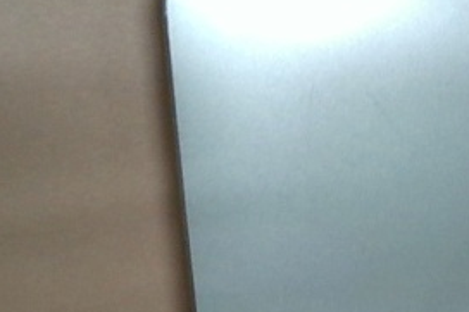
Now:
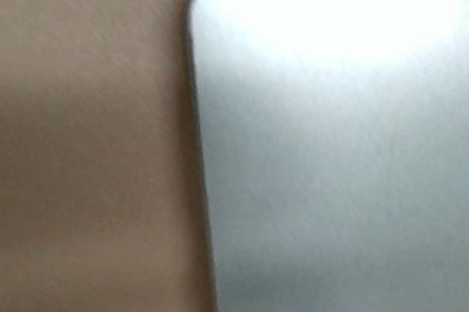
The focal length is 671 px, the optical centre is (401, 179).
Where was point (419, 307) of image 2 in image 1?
[332, 218]
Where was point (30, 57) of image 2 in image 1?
[49, 30]
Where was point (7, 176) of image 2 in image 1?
[32, 115]
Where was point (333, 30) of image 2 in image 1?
[268, 13]
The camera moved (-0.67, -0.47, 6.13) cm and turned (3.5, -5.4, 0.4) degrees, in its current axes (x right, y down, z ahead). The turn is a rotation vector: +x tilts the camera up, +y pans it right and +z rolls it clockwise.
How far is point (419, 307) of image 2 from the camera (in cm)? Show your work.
Match in image 1: (332, 218)
Lens distortion: small
Corrected for the turn = (332, 218) rotated by (-3.5, 5.4, -0.4) degrees = (396, 259)
Parallax in y = 259 − 307 = -48 px
Pixels from centre = 259 − 179 = 80 px
Depth = (focal length × move down − pixels from centre × move ahead) ÷ parallax = (671 × (-0.47) − 80 × 6.13) ÷ (-48) = (-315.37 − 490.4) ÷ (-48) = -805.77 ÷ (-48) = 16.8 cm
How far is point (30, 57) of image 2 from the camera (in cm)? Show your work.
Match in image 1: (49, 30)
Lens distortion: too large to triangulate
Depth ≈ 12.7 cm
